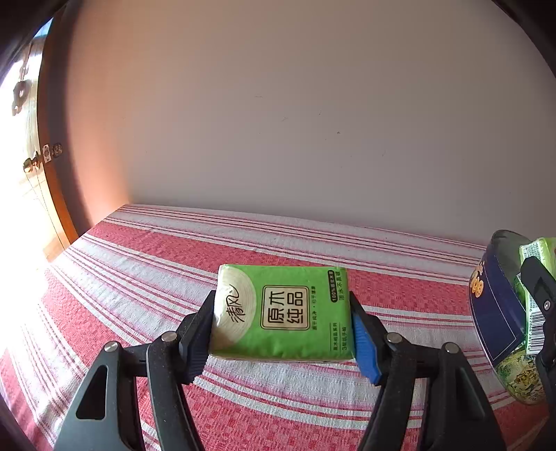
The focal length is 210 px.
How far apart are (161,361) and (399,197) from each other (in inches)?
13.23

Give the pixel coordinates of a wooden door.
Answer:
(52, 194)

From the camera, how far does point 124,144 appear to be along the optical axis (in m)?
0.349

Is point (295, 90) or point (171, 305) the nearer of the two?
point (171, 305)

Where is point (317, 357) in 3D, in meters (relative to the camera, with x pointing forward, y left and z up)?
(0.083, -0.017, -0.053)

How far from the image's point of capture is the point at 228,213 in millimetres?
348

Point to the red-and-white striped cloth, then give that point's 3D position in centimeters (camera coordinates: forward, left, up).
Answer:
[146, 278], at (21.8, 15.9, -4.8)

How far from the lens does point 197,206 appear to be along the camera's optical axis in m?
0.388

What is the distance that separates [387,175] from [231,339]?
0.962 ft

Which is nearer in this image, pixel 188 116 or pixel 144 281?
pixel 144 281

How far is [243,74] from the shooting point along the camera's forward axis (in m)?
0.241

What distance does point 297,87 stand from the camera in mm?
239

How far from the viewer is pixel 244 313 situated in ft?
0.304

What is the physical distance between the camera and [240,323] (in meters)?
0.090

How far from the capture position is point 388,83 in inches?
7.91

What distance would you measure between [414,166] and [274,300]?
0.285m

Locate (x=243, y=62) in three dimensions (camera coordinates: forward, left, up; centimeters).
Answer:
(22.9, 5.1, 25.6)

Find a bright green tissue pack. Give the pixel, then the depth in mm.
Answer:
(283, 314), 94 mm

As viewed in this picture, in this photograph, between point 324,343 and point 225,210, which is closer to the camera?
point 324,343

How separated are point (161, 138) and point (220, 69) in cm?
17.4
